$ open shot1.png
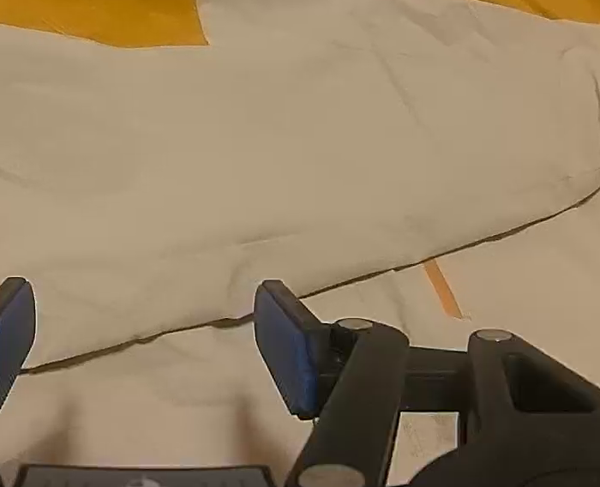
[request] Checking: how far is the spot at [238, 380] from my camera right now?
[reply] 0.240 meters
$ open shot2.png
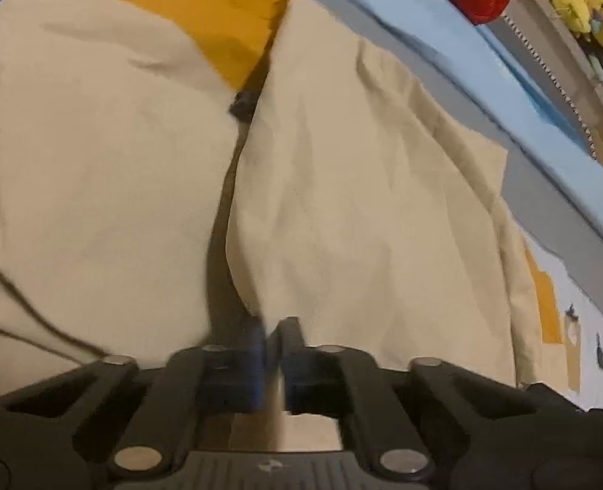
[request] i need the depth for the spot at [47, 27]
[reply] 0.168 meters
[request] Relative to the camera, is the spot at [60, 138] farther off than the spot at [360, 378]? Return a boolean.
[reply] true
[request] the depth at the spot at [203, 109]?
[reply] 0.204 meters
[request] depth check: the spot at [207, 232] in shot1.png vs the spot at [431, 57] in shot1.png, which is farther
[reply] the spot at [431, 57] in shot1.png
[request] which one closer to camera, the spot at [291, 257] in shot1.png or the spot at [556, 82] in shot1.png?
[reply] the spot at [291, 257] in shot1.png
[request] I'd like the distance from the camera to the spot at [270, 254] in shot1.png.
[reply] 0.267 meters
